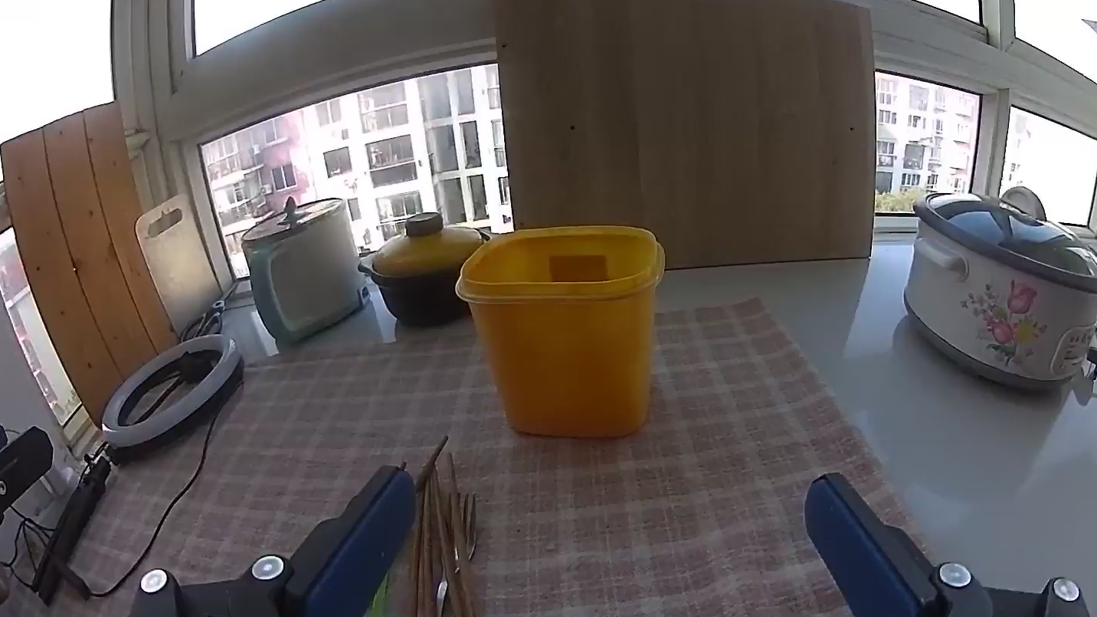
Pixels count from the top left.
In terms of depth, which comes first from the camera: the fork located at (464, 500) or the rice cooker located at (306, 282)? Should be the fork.
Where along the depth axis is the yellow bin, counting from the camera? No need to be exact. Maybe 30 cm.
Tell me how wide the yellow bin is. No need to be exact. Looks like 12 cm.
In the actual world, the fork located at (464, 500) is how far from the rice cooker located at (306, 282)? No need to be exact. Roughly 40 cm.
